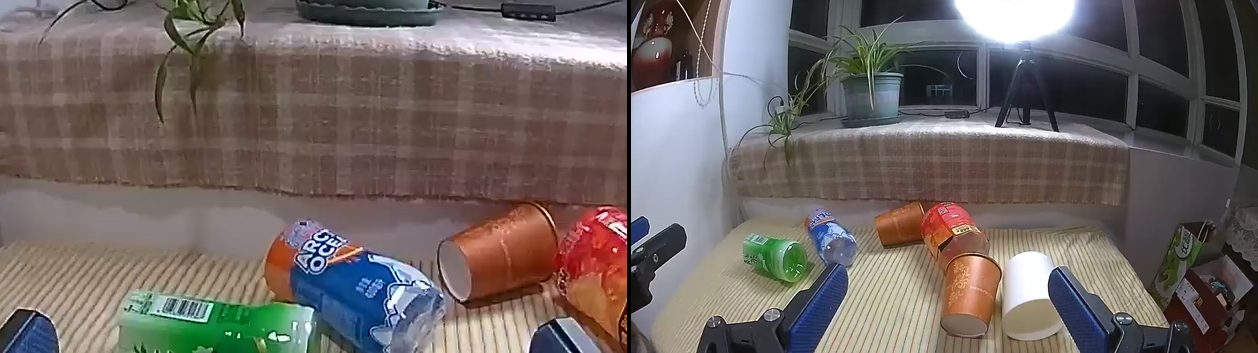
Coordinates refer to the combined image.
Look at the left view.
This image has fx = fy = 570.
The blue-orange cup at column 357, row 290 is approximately 0.059 m in width.
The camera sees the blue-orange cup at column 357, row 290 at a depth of 0.361 m.
